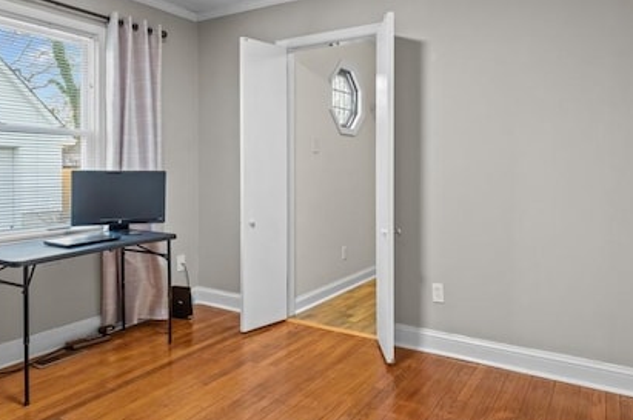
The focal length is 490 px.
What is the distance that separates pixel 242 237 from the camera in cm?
363

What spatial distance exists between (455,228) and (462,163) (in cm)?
42

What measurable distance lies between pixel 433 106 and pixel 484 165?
509 mm

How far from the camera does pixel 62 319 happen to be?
342 cm

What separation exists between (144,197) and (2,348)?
1230 millimetres

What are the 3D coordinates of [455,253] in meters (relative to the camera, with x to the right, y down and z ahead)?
(0.89, 0.27, 3.18)

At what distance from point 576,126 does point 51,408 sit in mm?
3174

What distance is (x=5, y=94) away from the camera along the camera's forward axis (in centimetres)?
308

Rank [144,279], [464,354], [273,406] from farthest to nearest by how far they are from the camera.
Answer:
[144,279] > [464,354] > [273,406]

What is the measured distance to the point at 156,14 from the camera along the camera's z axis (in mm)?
3962

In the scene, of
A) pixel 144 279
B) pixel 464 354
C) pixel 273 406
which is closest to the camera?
pixel 273 406

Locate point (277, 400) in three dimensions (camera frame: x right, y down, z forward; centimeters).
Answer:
(-20, 100, 267)

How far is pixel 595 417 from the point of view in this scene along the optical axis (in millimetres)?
2461

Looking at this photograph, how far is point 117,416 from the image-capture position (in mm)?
2511

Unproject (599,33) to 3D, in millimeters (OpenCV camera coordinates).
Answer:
(1556, -974, 2640)

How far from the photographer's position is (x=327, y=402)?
8.69 ft

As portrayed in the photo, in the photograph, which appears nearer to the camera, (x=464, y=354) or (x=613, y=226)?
(x=613, y=226)

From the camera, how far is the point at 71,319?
11.4 ft

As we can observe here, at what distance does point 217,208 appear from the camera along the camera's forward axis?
433 centimetres

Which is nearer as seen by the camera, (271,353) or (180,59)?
(271,353)

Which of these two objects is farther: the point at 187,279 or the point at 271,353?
the point at 187,279

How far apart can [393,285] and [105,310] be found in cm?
209

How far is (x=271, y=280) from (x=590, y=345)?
7.10 ft
